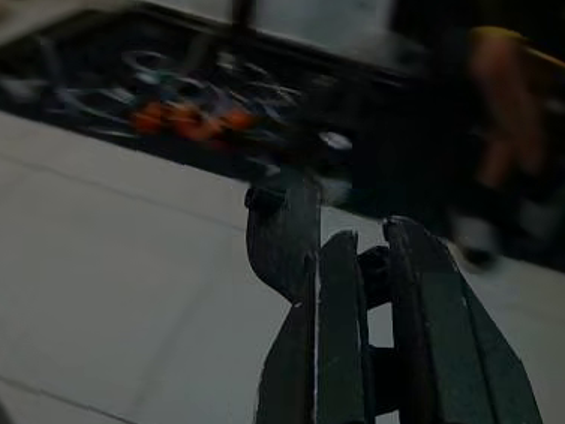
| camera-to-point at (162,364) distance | 1104 mm. |
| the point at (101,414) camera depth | 1023 mm. |
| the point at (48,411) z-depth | 1012 mm. |
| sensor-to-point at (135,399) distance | 1047 mm. |
